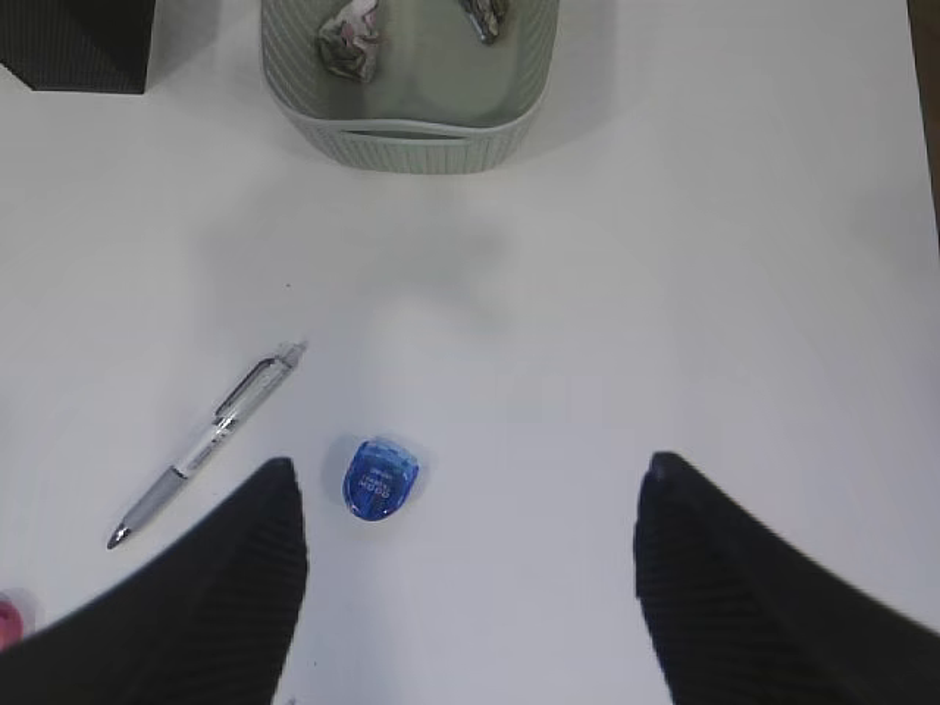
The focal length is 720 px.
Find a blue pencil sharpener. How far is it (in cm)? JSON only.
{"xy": [384, 469], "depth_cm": 39.9}
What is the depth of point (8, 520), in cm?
41.0
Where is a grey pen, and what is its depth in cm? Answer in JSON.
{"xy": [272, 370], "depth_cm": 41.8}
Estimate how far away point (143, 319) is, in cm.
43.2
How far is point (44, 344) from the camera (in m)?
0.428
